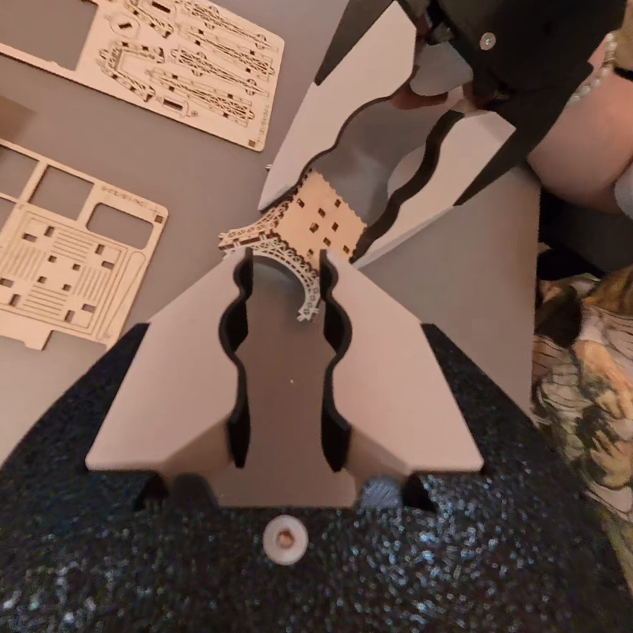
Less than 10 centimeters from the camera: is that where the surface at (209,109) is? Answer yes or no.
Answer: no
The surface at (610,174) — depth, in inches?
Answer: approx. 13.5 inches
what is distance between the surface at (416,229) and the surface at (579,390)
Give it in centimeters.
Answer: approx. 20.7 centimeters
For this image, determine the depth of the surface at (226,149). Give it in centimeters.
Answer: approx. 21.4 centimeters
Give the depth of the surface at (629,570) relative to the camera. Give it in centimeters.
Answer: approx. 26.3 centimeters
